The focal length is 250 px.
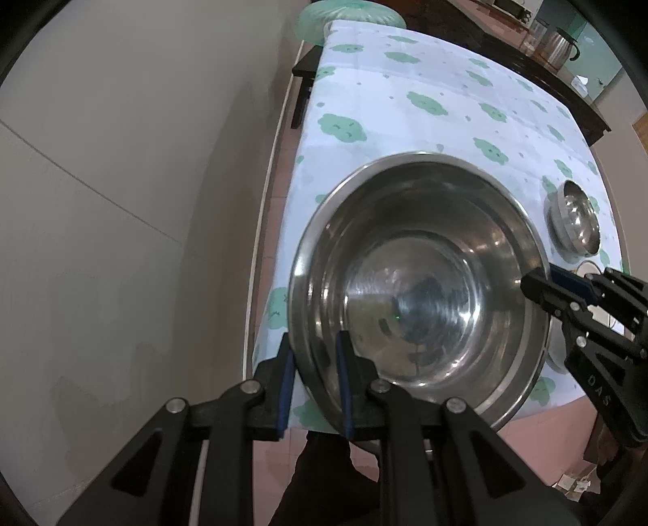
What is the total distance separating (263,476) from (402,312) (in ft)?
3.93

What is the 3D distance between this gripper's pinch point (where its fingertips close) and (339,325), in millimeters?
28

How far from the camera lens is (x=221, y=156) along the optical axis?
55.3 cm

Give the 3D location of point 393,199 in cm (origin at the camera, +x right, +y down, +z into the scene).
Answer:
(4.8, -4.8, 14.5)

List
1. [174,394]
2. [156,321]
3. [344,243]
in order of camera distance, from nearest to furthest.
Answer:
[344,243]
[156,321]
[174,394]

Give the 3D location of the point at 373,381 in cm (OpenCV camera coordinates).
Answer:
(2.0, 3.8, 8.2)

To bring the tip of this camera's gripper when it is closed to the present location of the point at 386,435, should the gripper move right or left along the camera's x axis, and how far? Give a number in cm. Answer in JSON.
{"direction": "right", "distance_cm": 2.1}

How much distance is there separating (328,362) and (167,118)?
18.05 inches

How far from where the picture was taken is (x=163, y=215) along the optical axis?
369 mm

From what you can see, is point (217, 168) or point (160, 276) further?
point (217, 168)

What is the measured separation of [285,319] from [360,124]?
265 mm

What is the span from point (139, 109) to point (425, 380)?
486 mm

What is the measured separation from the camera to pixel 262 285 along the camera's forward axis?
1.03 meters

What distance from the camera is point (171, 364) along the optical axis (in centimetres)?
41.6

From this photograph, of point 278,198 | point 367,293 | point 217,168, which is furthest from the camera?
point 278,198

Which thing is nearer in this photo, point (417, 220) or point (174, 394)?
point (417, 220)

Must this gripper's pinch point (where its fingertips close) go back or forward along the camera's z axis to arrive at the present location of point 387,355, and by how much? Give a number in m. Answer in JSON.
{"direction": "forward", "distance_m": 0.033}

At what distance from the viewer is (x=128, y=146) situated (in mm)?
243

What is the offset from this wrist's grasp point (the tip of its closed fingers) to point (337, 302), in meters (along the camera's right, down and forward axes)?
(0.013, -0.019, 0.026)

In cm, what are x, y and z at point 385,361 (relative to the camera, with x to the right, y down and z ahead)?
(4.8, 5.9, 16.3)

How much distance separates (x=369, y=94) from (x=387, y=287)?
1.028 feet

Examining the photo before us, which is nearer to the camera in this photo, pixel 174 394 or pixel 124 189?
pixel 124 189

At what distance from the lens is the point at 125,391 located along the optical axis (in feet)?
0.90

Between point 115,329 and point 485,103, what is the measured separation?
733 mm

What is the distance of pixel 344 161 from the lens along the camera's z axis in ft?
0.90

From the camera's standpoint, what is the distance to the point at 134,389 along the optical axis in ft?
0.97

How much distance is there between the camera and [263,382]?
0.09m
